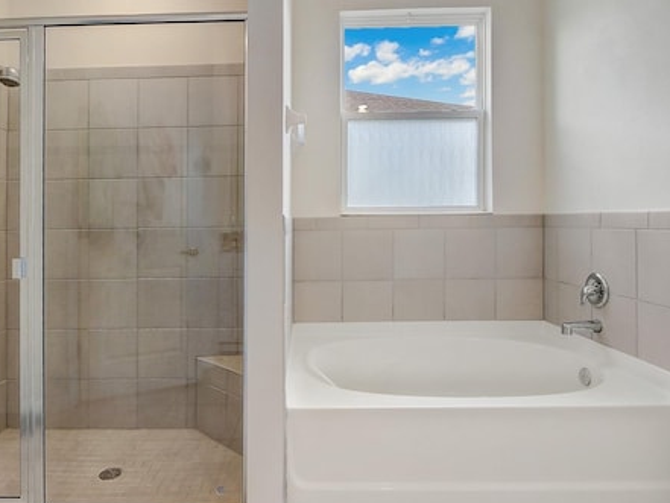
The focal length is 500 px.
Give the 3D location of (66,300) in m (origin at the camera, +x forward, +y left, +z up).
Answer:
(1.87, 1.03, -0.19)

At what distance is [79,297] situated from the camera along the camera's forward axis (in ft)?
6.21

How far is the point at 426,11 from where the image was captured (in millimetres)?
2705

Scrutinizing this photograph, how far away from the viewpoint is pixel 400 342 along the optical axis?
8.60 feet

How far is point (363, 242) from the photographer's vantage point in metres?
2.72

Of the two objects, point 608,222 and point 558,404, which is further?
point 608,222

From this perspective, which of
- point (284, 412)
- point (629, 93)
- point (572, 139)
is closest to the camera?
point (284, 412)

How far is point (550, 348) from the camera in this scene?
2.52m

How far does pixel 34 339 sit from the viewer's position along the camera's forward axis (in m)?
1.82

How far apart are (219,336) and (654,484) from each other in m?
1.60

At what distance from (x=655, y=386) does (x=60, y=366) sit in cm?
223

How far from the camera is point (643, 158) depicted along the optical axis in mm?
2057

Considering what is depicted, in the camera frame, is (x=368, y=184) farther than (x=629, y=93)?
Yes

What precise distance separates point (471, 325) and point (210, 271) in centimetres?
151

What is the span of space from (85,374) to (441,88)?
88.8 inches

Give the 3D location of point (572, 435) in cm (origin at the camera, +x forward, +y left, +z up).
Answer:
(183, -81, -63)

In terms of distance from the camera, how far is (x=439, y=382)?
2612 millimetres

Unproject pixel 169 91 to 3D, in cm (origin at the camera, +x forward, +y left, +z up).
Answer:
(187, 64, 62)

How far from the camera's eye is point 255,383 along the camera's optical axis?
1.70 m

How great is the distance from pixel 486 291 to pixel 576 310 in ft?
1.43

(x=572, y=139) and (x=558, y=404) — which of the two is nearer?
(x=558, y=404)

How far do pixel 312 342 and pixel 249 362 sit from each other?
35.2 inches

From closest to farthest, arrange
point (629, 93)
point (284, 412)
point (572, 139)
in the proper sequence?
point (284, 412) → point (629, 93) → point (572, 139)
